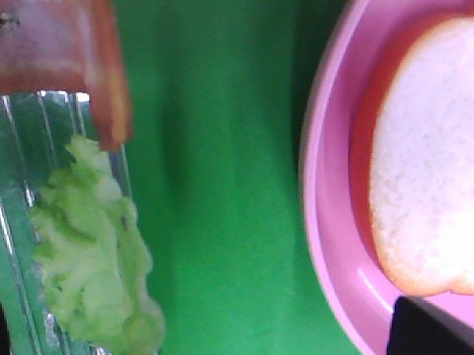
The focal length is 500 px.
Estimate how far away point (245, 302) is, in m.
0.203
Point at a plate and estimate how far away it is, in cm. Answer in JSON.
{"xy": [360, 296], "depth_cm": 18.5}
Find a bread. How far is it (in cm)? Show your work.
Location: (437, 154)
Edge pixels: (437, 14), (437, 292)
Span in pixels = 292 - 14 = 278 px
Real span ≈ 9.3 cm
Depth = focal length × real span / span in pixels = 500 × 9.3 / 278 = 16.7 cm
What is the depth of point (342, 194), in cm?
17.4
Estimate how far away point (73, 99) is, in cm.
16.8
